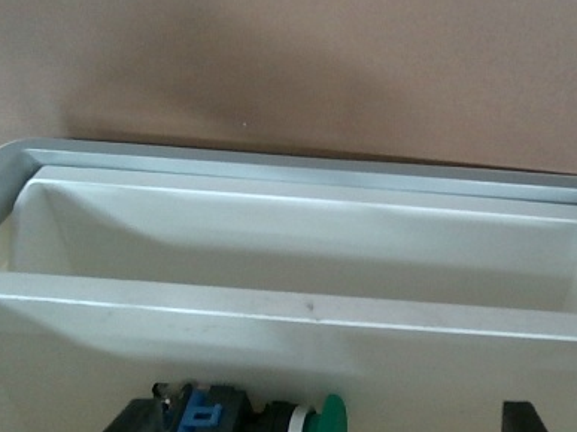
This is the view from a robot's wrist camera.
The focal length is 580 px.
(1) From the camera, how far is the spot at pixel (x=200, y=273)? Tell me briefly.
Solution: 289 millimeters.
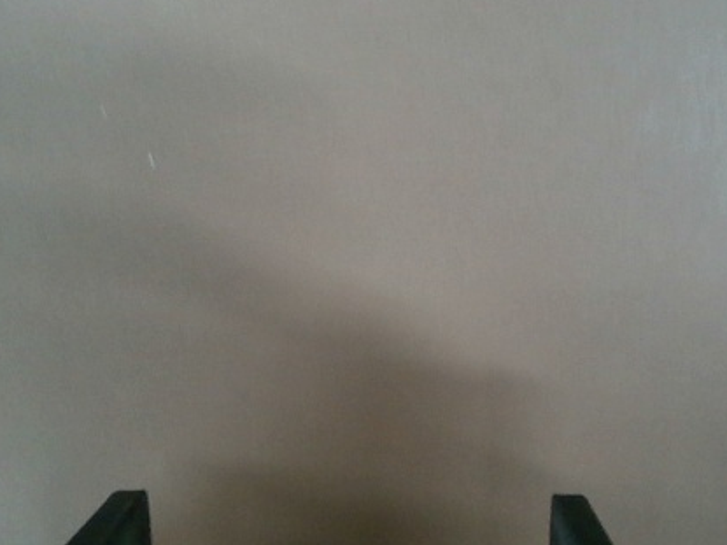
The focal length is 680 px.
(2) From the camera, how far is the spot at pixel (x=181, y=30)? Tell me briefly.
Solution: 257 millimeters.
